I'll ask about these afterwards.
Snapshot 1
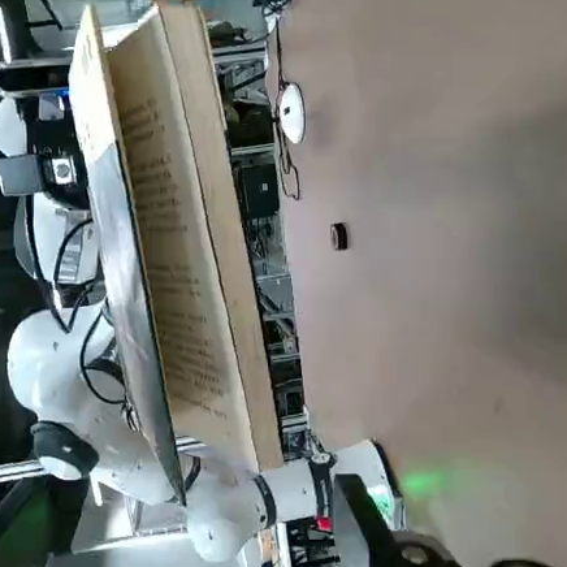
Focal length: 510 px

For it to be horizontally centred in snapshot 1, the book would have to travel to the right.
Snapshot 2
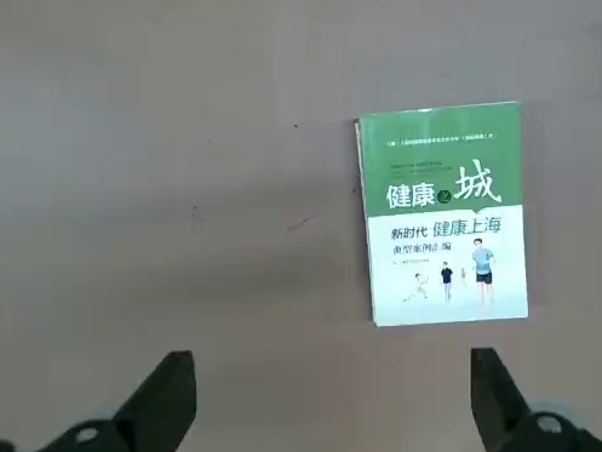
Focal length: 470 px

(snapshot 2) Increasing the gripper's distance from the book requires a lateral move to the left.
